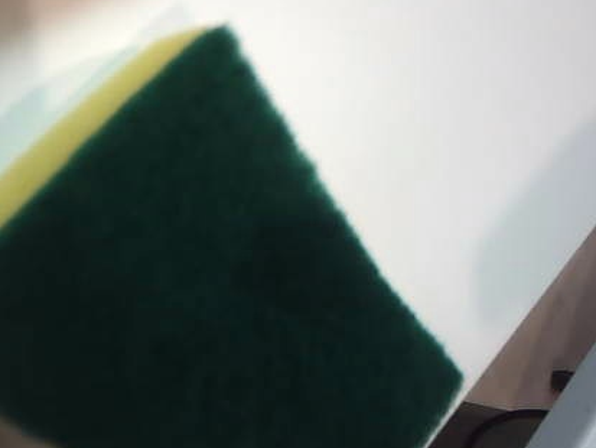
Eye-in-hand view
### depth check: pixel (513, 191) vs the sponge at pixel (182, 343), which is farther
Pixel (513, 191)

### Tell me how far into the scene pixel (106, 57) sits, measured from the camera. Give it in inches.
Roughly 5.0 in

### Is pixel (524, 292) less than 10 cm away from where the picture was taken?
No

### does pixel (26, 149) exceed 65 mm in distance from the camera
Yes

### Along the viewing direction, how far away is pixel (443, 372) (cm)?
Roughly 15.2 cm

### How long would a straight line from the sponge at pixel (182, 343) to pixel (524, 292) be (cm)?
Roughly 15.5 cm

